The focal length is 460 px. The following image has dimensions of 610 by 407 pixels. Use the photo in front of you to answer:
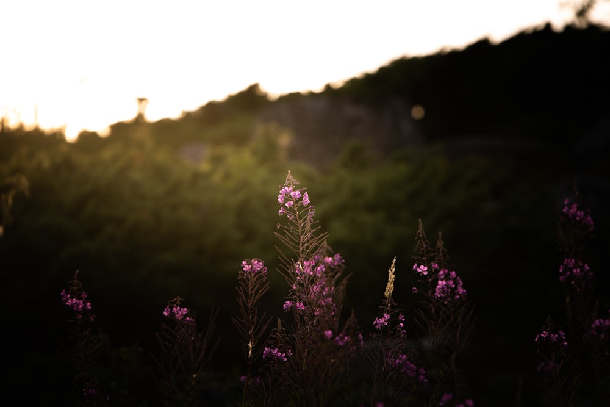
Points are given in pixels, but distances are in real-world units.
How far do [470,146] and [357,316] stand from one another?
13647 millimetres

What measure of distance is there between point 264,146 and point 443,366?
11.9 meters

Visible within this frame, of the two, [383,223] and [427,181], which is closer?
[383,223]

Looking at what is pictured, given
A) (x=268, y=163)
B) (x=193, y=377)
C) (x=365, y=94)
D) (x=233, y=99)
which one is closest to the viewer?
(x=193, y=377)

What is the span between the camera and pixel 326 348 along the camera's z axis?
7.91ft

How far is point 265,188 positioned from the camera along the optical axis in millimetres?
9453

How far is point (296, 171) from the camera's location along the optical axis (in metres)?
12.1

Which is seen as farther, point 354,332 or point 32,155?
point 32,155

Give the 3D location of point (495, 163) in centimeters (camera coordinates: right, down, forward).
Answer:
(636, -132, 1522)

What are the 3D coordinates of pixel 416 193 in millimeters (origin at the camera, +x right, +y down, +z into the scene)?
(2678, -248, 10914)

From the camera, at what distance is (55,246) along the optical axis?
6340 millimetres

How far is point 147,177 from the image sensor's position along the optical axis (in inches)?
345

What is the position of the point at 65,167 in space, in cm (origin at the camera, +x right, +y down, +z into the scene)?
(-425, -64, 810)

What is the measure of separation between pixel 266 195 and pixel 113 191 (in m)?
2.91

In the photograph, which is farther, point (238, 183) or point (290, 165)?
point (290, 165)

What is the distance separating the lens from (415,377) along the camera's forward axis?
311 cm

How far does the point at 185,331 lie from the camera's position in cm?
259

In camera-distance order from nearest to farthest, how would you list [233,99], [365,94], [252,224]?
[252,224], [365,94], [233,99]

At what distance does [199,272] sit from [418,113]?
2136 cm

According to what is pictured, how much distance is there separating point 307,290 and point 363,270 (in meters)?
5.71

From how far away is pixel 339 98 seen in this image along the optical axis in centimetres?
2494

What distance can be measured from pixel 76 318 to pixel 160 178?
6.63 meters

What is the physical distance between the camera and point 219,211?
834 centimetres
